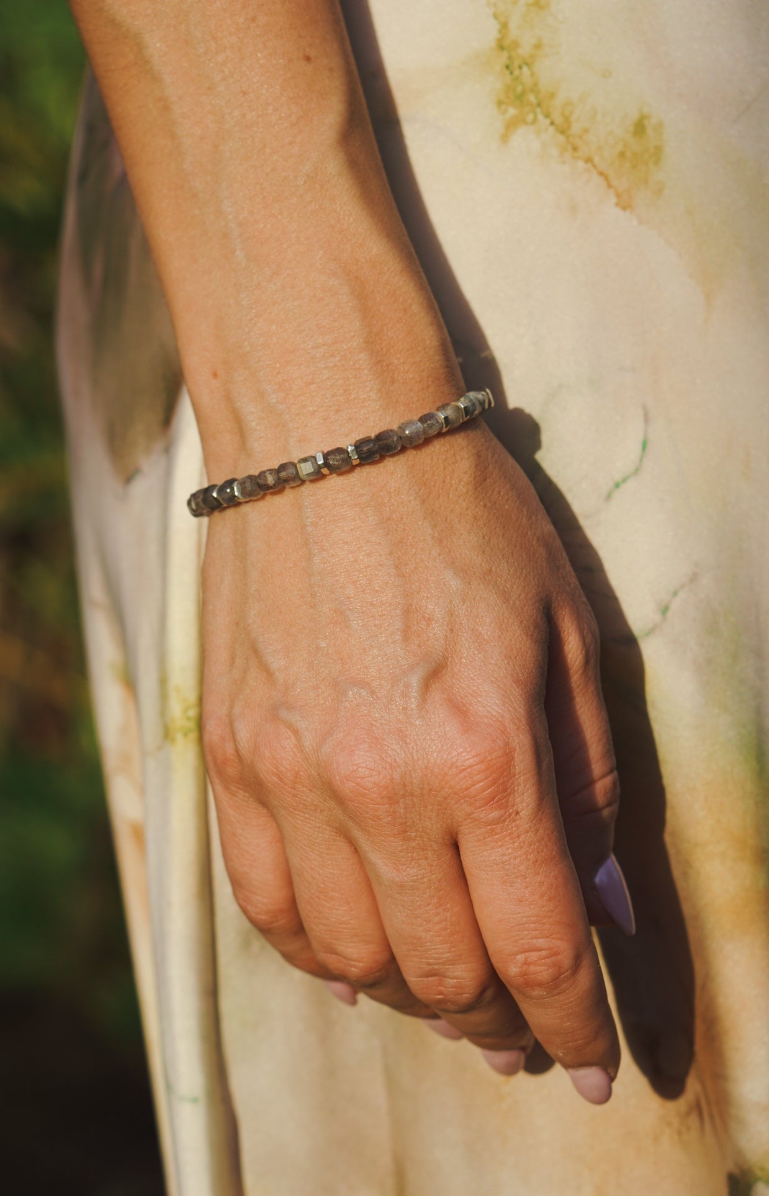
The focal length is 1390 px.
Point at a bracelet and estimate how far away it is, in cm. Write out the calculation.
Location: (340, 456)
Edges: (189, 508), (493, 401)
Span in the image = √((493 - 189)² + (508 - 401)²) = 322 px
Real span ≈ 6.6 cm
Depth = focal length · real span / span in the image = 1390 · 6.6 / 322 = 28.5 cm
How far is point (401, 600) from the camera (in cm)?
27.7
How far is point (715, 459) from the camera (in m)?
0.311
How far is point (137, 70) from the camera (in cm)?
29.2
